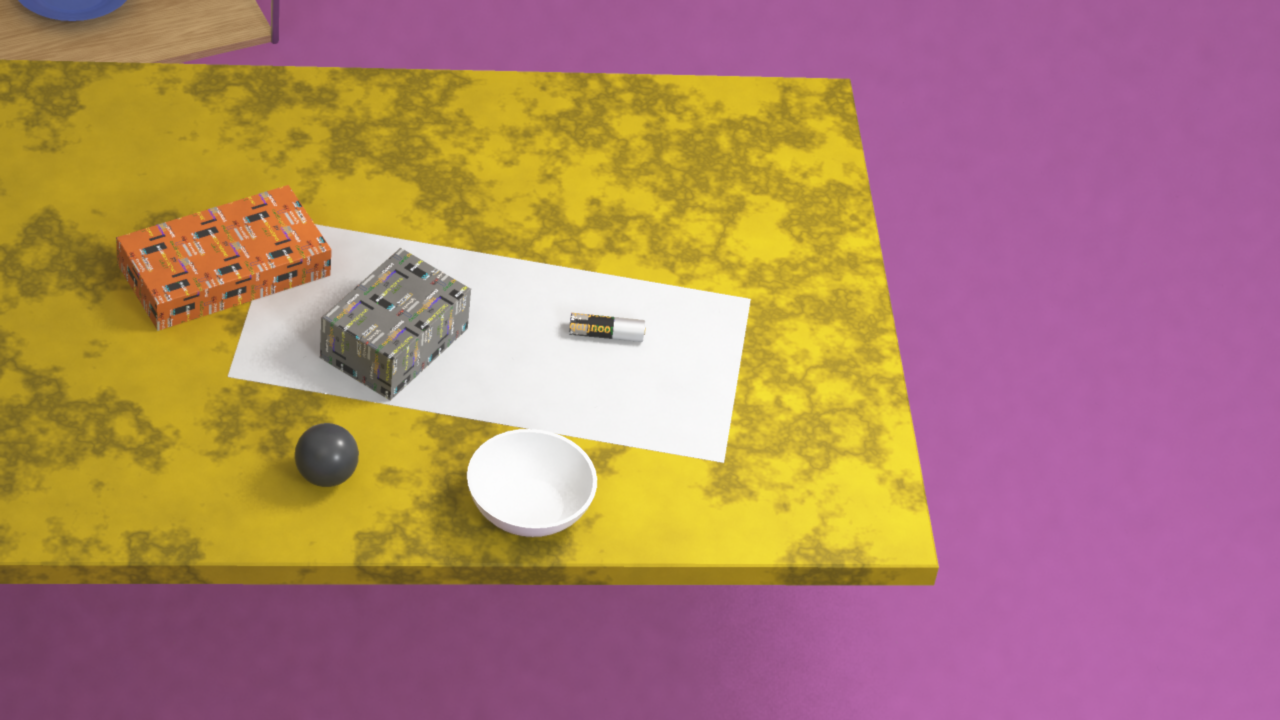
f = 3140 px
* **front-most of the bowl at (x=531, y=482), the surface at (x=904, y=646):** The bowl at (x=531, y=482)
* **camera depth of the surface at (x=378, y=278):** 2.89m
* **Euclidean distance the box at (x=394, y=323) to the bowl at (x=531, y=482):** 0.20m
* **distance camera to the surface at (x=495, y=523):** 2.74m
